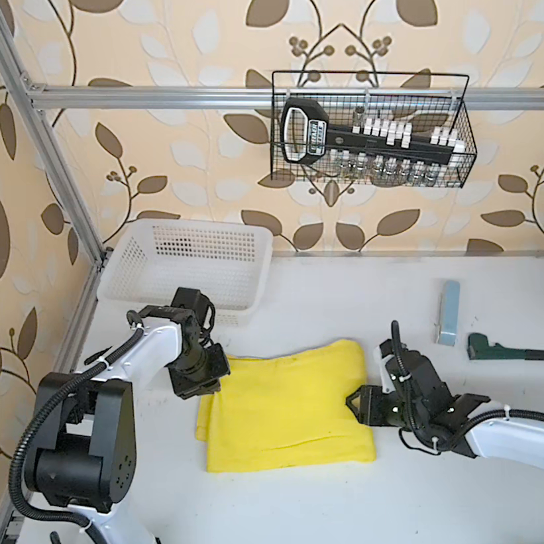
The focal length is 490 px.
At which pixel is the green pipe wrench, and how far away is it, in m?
(480, 347), 1.045 m
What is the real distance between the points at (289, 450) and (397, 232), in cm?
61.4
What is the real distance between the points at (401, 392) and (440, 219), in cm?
60.7
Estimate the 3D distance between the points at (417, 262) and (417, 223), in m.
0.10
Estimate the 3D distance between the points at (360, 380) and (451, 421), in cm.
30.5
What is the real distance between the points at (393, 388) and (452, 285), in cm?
45.6
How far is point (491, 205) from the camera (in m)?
1.15
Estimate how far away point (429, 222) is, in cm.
119.0
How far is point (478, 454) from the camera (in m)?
0.63
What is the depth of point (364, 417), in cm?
80.1
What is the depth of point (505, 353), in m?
1.04
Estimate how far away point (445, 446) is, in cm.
64.7
